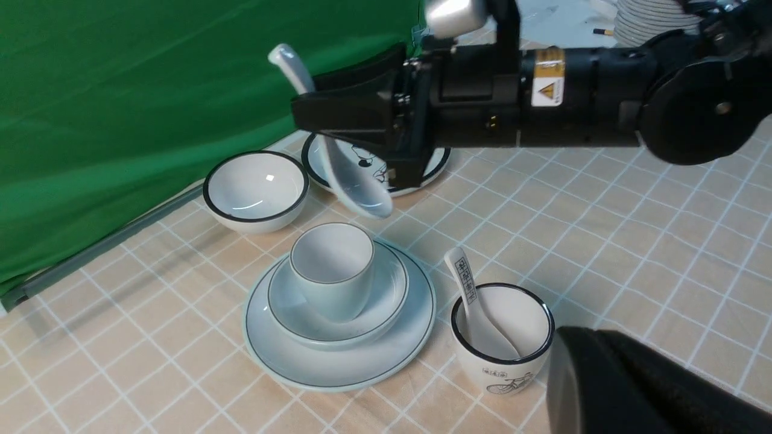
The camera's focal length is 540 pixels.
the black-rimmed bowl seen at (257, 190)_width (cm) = 11.1
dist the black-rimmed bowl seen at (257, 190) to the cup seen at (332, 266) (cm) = 18.6
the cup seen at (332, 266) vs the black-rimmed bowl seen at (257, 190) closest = cup
